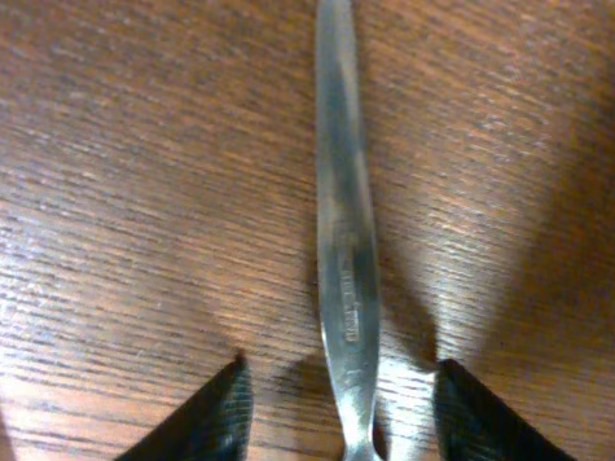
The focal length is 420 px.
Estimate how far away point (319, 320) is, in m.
0.10
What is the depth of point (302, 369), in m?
0.10
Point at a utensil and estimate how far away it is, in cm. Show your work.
Pixel: (348, 271)
Edge pixels: (318, 234), (373, 231)
Span in pixels = sqrt((373 - 318)^2 + (234 - 231)^2) = 55 px
Real span: about 1.1 cm
Depth = focal length * real span / span in pixels = 420 * 1.1 / 55 = 8.4 cm
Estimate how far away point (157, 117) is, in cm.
7.7
